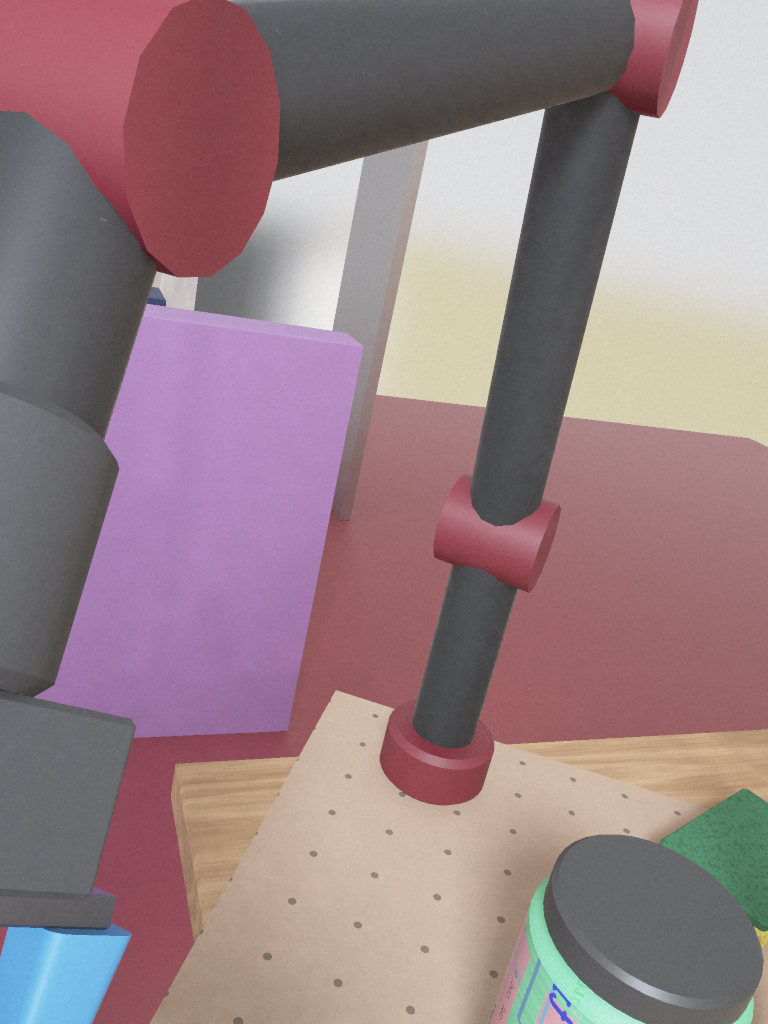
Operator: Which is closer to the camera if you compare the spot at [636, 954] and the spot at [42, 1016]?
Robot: spot at [42, 1016]
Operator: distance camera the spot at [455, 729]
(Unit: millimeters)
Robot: 511
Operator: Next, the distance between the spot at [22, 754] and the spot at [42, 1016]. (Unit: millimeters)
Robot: 46
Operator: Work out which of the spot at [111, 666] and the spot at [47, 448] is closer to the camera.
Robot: spot at [47, 448]
